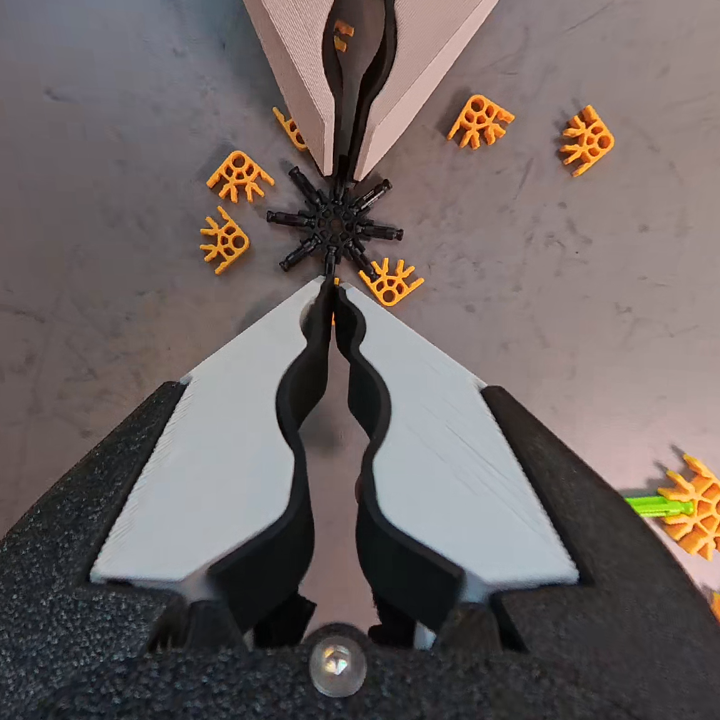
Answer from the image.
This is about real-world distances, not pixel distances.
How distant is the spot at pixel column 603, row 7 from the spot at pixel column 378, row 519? 16.2 centimetres
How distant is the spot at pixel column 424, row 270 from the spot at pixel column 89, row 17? 12.1 centimetres
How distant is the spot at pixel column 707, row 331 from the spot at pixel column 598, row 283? 4.0 centimetres
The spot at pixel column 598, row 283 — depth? 16.2 centimetres
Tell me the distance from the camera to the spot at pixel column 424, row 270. 15.7 centimetres
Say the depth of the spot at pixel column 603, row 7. 14.8 centimetres
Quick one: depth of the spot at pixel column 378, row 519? 7.3 centimetres
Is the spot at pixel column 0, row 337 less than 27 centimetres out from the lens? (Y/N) Y
